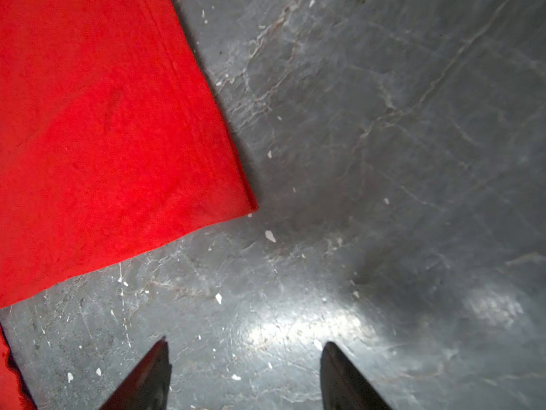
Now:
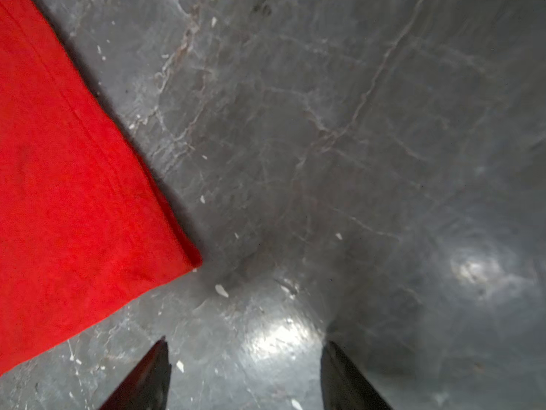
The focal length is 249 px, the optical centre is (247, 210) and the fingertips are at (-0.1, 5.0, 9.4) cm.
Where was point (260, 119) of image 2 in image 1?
[336, 91]
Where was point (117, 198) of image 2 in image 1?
[195, 142]
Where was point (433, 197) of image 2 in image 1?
[477, 177]
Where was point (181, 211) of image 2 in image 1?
[247, 162]
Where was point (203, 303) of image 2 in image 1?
[251, 245]
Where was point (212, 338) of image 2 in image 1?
[253, 277]
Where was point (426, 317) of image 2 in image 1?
[452, 280]
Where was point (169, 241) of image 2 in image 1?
[235, 184]
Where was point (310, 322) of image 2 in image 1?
[345, 273]
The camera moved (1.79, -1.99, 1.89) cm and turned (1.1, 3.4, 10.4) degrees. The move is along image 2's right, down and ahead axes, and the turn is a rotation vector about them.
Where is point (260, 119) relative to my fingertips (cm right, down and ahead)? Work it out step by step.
Match in image 1: (336, 91)
Lens distortion: small, but non-square pixels can throw off triangulation
Depth ≈ 8.8 cm
Right of the camera ≈ 0.5 cm
Down from the camera ≈ -3.0 cm
From the fingertips = (right, down, depth) − fingertips = (0.5, -3.0, 8.8) − (-0.1, 5.0, 9.4) = (0.6, -8.0, -0.6) cm
Is that point where the fingertips would close? no
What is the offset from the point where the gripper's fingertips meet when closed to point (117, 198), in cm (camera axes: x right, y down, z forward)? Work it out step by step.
Match in image 1: (195, 142)
Lens distortion: small
Corrected for the turn = (195, 142) rotated by (-1.1, -3.4, -10.4) degrees = (169, 158)
Disparity in x = 169 − 117 = 52 px
Pixels from centre = 169 − 247 = -78 px
Depth = (focal length × move right − pixels from centre × move ahead) ÷ disparity = (249 × 1.79 − (-78) × 1.89) ÷ 52 = (445.71 − (-147.42)) ÷ 52 = 593.13 ÷ 52 = 11.4 cm
Right of the camera = (x − centre x) × depth ÷ focal length = (117 − 247) × 11.4 ÷ 249 = -6.0 cm
Down from the camera = (y − centre y) × depth ÷ focal length = (198 − 210) × 11.4 ÷ 249 = -0.5 cm
From the fingertips = (right, down, depth) − fingertips = (-6.0, -0.5, 11.4) − (-0.1, 5.0, 9.4) = (-5.9, -5.5, 2.0) cm
Is that point where the fingertips would close? no
